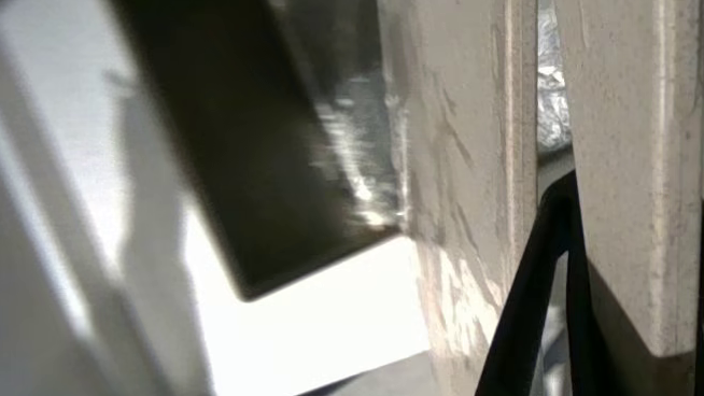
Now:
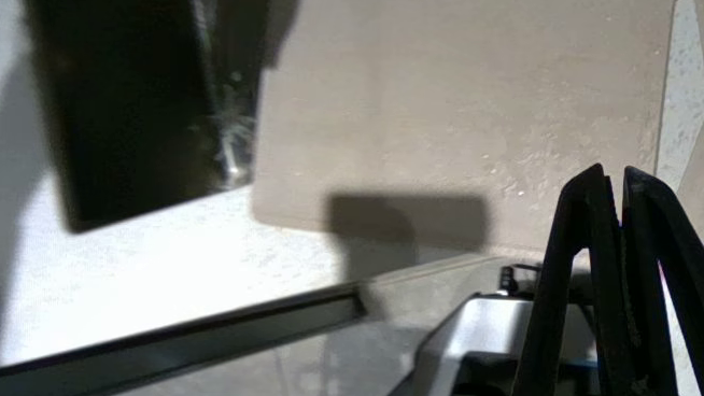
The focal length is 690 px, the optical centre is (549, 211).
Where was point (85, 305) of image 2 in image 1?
[272, 365]
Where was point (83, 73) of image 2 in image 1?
[213, 144]
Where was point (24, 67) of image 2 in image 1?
[164, 154]
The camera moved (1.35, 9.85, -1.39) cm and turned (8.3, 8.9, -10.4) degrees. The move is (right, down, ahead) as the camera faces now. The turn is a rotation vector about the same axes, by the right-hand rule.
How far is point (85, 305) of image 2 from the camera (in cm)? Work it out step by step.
In image 1: (272, 365)
Lens distortion: small
Without the rotation = (272, 365) rotated by (-8.3, -8.9, 10.4) degrees = (87, 421)
Disparity in y = 421 - 305 = 116 px
Pixels from centre = 421 - 211 = 210 px
Depth = (focal length × move down - pixels from centre × move ahead) / disparity = (690 × 9.85 - 210 × (-1.39)) / 116 = (6796.5 - (-291.9)) / 116 = 7088.4 / 116 = 61.1 cm
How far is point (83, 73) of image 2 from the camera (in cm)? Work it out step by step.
In image 1: (213, 144)
Lens distortion: small
Without the rotation = (213, 144) rotated by (-8.3, -8.9, 10.4) degrees = (84, 168)
Disparity in y = 168 - 73 = 95 px
Pixels from centre = 168 - 211 = -43 px
Depth = (focal length × move down - pixels from centre × move ahead) / disparity = (690 × 9.85 - (-43) × (-1.39)) / 95 = (6796.5 - 59.77) / 95 = 6736.73 / 95 = 70.9 cm
